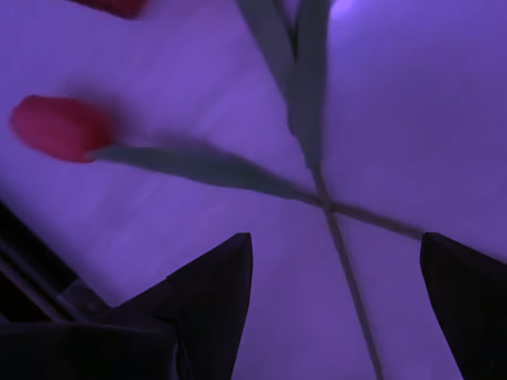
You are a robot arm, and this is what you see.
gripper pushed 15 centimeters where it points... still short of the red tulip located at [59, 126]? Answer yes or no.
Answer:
no
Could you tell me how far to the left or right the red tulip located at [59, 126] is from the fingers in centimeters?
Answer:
left 12.8 centimeters
